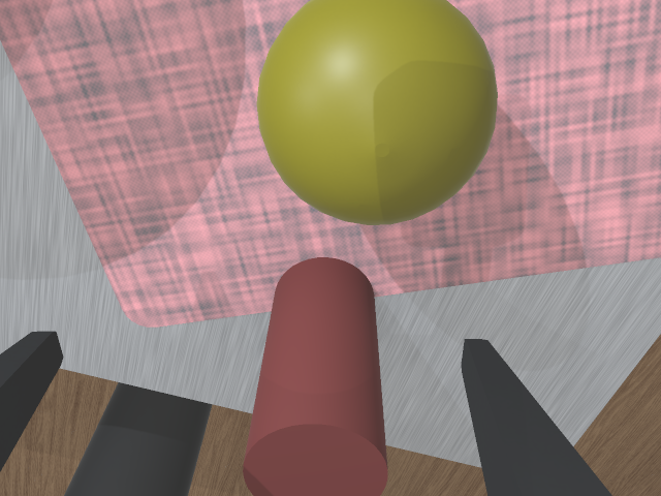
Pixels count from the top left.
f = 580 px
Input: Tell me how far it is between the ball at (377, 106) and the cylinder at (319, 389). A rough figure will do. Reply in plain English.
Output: The vector from the ball at (377, 106) to the cylinder at (319, 389) has a length of 81 mm.
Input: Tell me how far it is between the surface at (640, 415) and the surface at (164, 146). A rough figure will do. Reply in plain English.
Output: The vector from the surface at (640, 415) to the surface at (164, 146) has a length of 1479 mm.
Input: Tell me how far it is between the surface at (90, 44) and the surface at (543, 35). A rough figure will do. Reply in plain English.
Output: The vector from the surface at (90, 44) to the surface at (543, 35) has a length of 147 mm.
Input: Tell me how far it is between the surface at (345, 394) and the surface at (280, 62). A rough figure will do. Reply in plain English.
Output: The vector from the surface at (345, 394) to the surface at (280, 62) has a length of 93 mm.
